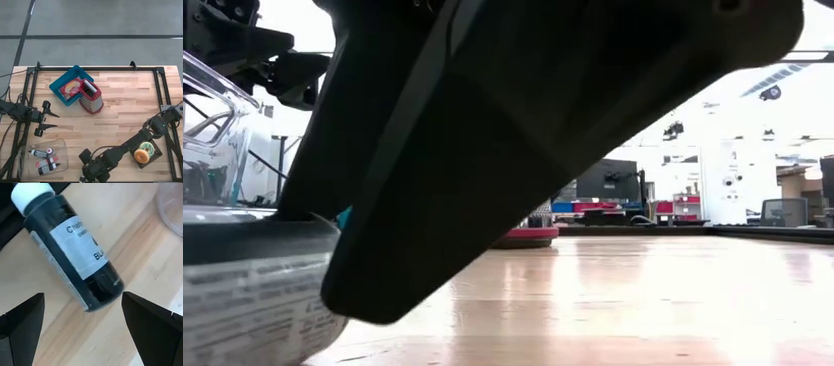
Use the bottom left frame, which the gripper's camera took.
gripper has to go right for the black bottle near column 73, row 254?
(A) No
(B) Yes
(A)
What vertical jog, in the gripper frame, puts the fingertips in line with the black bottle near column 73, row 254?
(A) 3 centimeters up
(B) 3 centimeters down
(A)
